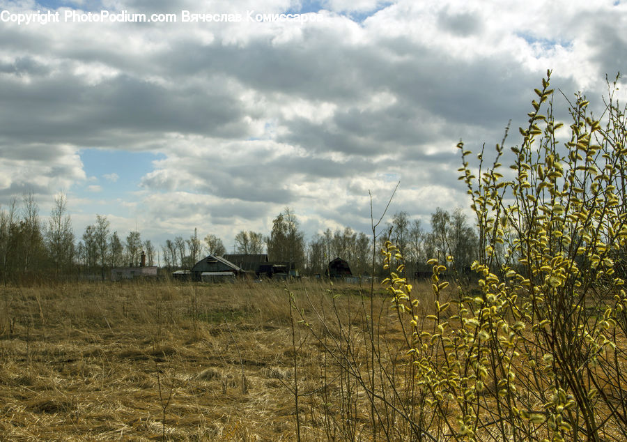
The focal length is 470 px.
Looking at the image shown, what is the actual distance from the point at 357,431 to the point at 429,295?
6.73 m

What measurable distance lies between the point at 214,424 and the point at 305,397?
36.7 inches

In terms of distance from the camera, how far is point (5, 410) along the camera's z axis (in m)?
4.25

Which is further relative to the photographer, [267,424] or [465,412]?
[267,424]

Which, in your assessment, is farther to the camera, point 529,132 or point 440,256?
point 440,256

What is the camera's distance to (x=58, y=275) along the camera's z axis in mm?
15141

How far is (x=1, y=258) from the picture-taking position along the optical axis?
31219 millimetres

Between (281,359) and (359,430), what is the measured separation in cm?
280

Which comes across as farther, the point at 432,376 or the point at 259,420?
the point at 259,420

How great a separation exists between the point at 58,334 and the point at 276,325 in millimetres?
3583

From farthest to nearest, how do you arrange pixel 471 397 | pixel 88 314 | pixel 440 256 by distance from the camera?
pixel 88 314 > pixel 440 256 > pixel 471 397

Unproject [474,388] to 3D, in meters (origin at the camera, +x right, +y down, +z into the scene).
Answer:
(0.61, 0.63, 1.76)

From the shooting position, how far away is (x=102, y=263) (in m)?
55.0

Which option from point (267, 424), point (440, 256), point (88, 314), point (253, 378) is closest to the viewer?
point (440, 256)

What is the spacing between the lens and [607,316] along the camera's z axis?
1.93 m

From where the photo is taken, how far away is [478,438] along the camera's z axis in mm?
2479

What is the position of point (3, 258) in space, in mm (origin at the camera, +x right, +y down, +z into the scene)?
(-21044, 2533, 31641)

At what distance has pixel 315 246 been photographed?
5856 cm

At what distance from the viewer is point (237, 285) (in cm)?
1391

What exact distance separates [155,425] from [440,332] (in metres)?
2.92

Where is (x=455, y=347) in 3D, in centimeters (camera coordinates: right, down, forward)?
(58, 51, 189)

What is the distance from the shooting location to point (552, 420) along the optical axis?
4.87ft

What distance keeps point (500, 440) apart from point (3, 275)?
20707mm
